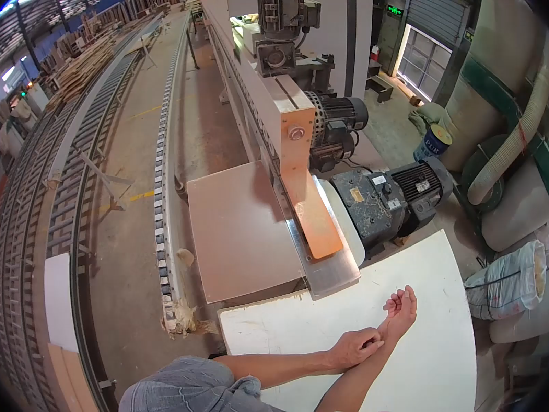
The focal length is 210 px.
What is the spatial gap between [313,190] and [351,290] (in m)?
0.296

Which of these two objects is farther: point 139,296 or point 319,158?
point 139,296

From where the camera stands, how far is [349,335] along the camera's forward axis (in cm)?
41.0

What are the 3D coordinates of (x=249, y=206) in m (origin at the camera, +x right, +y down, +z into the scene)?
(-0.071, 0.002, 0.601)

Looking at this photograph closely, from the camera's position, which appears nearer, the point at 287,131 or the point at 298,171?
the point at 287,131

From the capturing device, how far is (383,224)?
587mm

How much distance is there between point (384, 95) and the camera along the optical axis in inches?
94.95

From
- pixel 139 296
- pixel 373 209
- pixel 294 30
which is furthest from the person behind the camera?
pixel 139 296

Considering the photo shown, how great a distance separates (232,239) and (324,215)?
0.251 m

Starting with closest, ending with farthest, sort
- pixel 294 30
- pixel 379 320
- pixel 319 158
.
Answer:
pixel 294 30 < pixel 379 320 < pixel 319 158

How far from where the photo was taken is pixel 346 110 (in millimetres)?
592

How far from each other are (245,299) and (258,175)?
370 millimetres

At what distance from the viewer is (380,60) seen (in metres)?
2.909

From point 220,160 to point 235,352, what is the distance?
164.8 cm

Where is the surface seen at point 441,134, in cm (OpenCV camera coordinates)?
(168.7, -69.0, 154.1)

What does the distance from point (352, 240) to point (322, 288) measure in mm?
156

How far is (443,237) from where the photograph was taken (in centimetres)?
55.2

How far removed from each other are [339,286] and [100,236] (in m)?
2.192

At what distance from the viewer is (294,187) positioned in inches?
22.94

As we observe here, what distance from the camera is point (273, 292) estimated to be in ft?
1.645

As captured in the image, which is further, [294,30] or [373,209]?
[373,209]

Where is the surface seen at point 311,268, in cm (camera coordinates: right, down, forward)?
(9.4, 15.8, 51.6)

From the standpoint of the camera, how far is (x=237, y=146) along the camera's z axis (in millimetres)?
1921
